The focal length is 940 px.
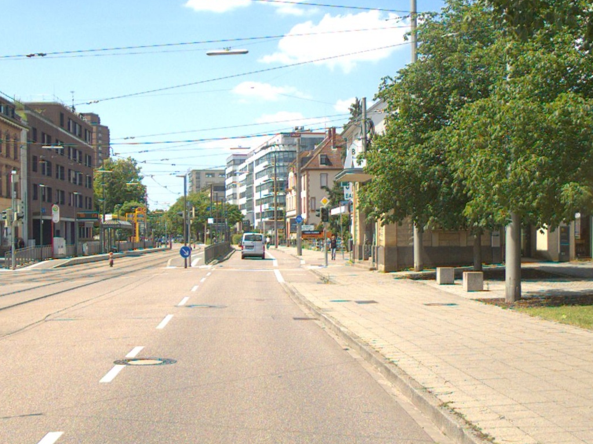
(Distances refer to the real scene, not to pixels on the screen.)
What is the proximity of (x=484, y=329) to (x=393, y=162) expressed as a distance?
18241 millimetres

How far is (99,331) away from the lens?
1616cm

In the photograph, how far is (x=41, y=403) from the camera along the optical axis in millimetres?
8673

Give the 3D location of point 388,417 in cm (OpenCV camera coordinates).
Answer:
(82, 166, 834)

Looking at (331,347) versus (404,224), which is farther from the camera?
(404,224)

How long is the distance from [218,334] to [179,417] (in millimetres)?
7576

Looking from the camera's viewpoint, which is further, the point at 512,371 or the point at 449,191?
the point at 449,191

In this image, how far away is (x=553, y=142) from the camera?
1995 cm

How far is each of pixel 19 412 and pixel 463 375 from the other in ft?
14.9

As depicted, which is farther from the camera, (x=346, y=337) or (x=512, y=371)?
(x=346, y=337)

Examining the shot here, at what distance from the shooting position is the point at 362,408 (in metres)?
8.72

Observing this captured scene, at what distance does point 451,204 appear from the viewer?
34.1 meters

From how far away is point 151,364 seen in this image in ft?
38.7

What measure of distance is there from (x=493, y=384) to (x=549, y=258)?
32.9 meters

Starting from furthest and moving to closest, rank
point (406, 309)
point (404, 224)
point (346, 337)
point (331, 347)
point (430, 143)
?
point (404, 224), point (430, 143), point (406, 309), point (346, 337), point (331, 347)

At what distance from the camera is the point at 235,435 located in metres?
7.37

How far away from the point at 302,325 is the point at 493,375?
327 inches

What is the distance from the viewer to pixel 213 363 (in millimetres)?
11684

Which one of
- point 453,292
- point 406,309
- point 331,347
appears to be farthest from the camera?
point 453,292

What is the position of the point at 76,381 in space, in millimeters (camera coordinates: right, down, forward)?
(-2396, 1661, 10117)

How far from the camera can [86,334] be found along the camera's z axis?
15.7 metres

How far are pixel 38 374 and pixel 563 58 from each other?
1379 cm

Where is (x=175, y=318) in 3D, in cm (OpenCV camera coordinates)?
(-239, 184, 1847)
